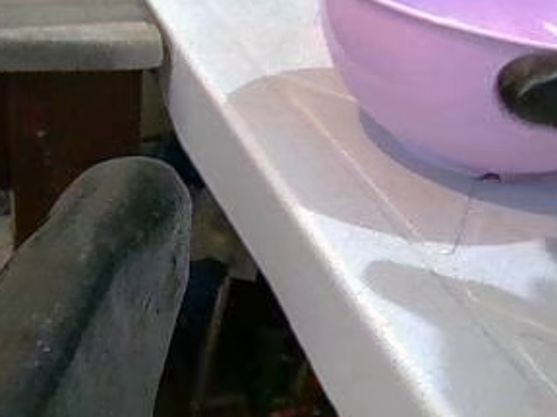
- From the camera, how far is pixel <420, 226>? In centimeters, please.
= 24.8
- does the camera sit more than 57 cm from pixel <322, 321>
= No
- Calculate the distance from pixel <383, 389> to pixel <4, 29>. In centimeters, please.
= 23.6
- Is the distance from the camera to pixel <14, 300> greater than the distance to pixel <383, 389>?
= No
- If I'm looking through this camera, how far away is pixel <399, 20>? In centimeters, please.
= 23.2
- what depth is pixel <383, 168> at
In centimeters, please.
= 28.0
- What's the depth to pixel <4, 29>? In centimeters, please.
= 34.4
